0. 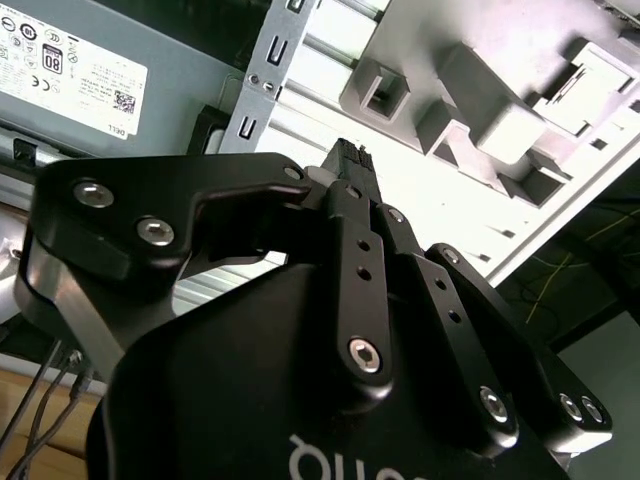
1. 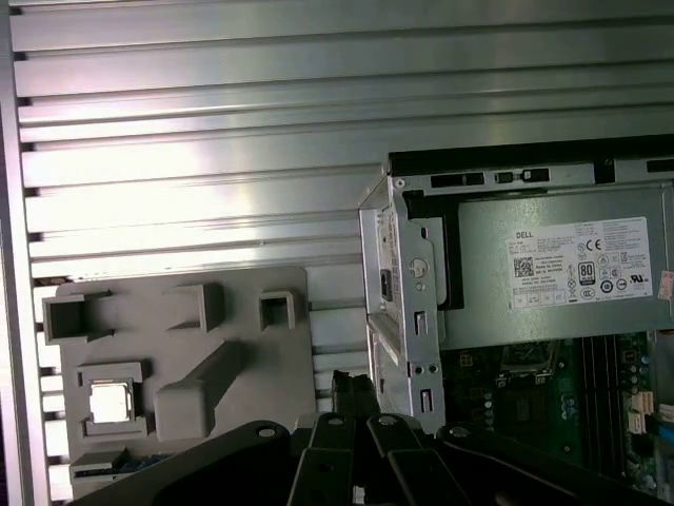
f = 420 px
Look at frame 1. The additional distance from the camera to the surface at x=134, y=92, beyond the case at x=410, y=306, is 16.5cm.
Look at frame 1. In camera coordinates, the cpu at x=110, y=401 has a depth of 35.0cm.
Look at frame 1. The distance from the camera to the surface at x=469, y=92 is 37.2cm.
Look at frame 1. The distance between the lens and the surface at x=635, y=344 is 36.5cm.
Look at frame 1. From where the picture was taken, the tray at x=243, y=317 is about 36.6cm away.
